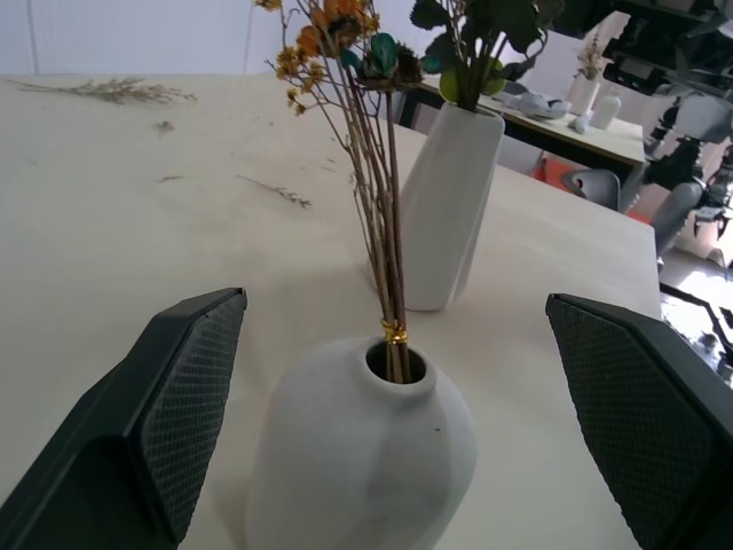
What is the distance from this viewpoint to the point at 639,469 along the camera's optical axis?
0.228ft

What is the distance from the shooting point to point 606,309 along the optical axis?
8.5 centimetres

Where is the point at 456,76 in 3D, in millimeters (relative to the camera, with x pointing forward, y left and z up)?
(274, -55, 122)

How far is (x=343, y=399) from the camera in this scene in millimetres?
126

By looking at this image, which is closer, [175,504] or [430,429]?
[175,504]

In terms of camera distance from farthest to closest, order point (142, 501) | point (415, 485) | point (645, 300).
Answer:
point (645, 300), point (415, 485), point (142, 501)

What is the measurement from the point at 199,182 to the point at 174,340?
0.389 m

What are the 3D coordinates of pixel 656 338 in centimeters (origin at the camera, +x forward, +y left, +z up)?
(7.2, -4.6, -1.0)

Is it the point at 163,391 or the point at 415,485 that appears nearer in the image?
the point at 163,391

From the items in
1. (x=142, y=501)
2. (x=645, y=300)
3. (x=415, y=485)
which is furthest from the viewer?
(x=645, y=300)

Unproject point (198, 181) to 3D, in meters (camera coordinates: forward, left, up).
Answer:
(0.427, 0.159, 0.090)

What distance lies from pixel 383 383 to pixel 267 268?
0.225 meters

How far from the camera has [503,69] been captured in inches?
10.46

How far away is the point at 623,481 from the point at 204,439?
0.071 meters

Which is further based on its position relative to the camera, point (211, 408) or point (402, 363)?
point (402, 363)

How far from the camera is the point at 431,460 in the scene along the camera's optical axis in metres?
0.122

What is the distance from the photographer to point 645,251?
618mm

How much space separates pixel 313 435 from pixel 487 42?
23.7 cm

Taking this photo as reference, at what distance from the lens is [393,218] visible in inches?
5.64

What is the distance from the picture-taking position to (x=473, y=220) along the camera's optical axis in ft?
1.021

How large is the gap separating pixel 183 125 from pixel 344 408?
0.519 metres

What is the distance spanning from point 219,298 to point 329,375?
0.052m

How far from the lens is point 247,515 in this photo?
0.155 meters
